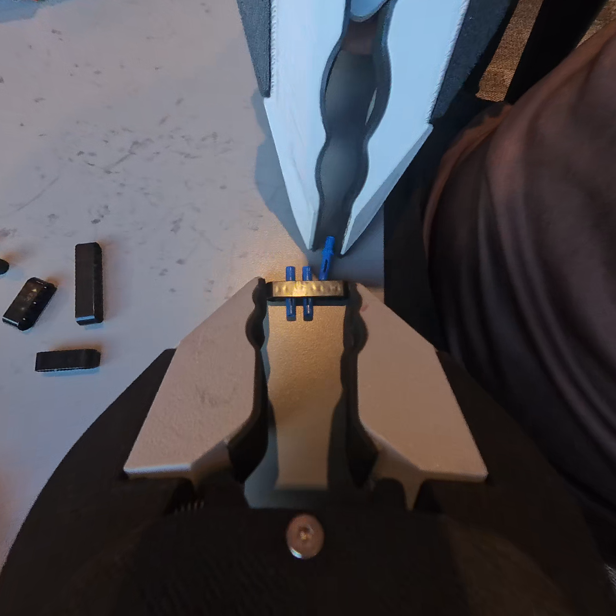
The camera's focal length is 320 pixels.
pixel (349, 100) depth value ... 19 centimetres
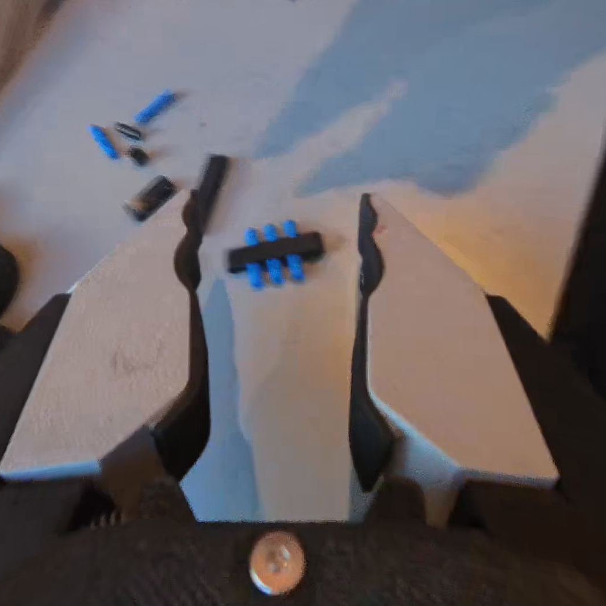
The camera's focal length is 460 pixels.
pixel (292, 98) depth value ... 21 centimetres
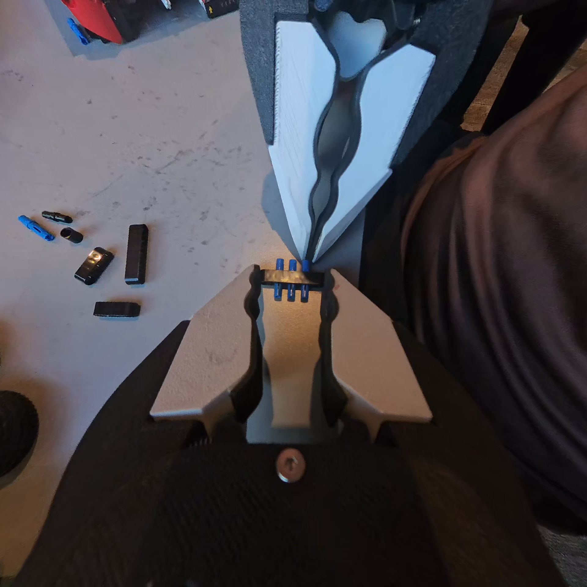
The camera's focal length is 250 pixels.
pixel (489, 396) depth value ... 17 centimetres
